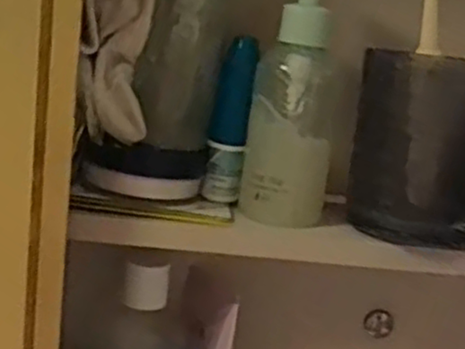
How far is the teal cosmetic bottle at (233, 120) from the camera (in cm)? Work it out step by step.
Edges: (241, 36), (217, 202)
Actual size: about 9.6 cm
Apparent size = sqrt((241 - 217)^2 + (202 - 36)^2) = 168 px
Focal length: about 720 px
Depth = focal length * actual size / apparent size = 720 * 9.6 / 168 = 41.1 cm
